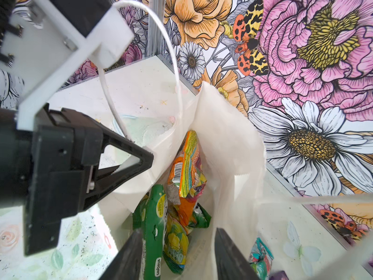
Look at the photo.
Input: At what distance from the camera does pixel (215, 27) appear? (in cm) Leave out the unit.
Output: 47.5
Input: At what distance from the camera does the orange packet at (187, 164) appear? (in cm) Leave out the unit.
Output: 26.0
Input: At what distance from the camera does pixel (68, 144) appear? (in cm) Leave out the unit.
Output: 8.0
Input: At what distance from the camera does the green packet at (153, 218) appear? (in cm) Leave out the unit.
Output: 22.0
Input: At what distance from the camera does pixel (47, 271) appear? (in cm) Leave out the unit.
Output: 27.3
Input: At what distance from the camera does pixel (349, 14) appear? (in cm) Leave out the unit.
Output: 29.9
